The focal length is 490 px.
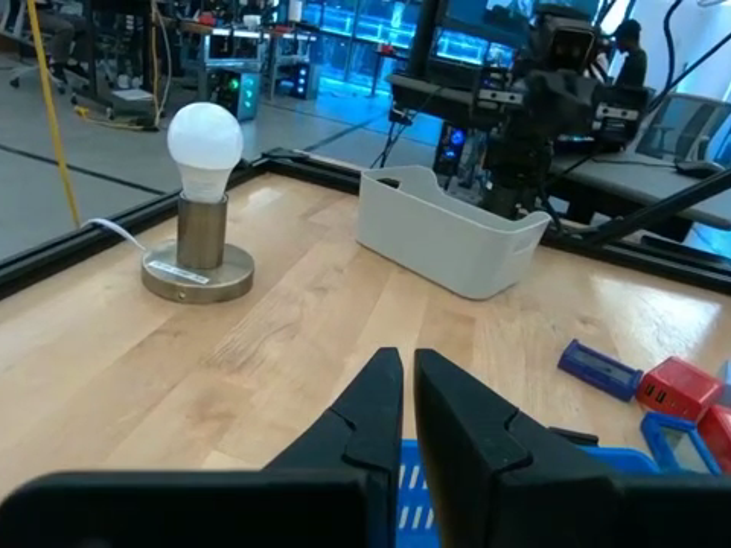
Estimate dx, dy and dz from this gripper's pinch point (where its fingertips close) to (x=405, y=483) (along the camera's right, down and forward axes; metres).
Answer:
(0.011, 0.081, 0.128)

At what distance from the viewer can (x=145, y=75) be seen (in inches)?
159.00

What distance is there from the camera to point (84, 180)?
2902 millimetres

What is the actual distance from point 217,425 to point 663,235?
35.82 inches

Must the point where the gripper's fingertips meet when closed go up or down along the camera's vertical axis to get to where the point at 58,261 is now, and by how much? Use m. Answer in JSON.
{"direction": "up", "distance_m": 0.031}

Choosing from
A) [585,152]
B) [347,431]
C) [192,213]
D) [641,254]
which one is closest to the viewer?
[347,431]

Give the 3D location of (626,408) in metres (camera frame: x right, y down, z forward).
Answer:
(0.211, 0.109, 0.399)

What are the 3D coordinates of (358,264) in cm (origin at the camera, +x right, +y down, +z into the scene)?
(-0.8, -1.1, 54.6)

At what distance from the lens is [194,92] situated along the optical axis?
427.3 cm

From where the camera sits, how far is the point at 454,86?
1155 mm

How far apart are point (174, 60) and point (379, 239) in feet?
13.985

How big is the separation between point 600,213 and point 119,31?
13.499 ft

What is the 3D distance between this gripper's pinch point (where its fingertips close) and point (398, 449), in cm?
4.2

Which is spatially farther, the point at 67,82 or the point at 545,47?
the point at 67,82

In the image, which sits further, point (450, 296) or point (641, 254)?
point (641, 254)

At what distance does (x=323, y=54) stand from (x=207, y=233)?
4094mm

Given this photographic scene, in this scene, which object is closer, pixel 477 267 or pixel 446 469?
pixel 446 469

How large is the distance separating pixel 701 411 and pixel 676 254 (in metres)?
0.499

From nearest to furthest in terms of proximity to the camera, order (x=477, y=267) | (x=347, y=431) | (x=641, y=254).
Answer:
(x=347, y=431)
(x=477, y=267)
(x=641, y=254)

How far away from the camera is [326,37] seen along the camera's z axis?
4.036 metres

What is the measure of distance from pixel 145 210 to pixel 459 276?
1.114ft

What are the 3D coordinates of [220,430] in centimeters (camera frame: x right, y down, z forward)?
(-8.7, 9.3, 29.3)

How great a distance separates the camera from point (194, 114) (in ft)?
1.250

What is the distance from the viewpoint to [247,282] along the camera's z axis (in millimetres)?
440

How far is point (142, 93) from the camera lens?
13.249 feet

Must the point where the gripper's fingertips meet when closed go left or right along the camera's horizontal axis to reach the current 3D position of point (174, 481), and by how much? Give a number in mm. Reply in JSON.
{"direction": "left", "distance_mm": 23}

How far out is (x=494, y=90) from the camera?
0.529m
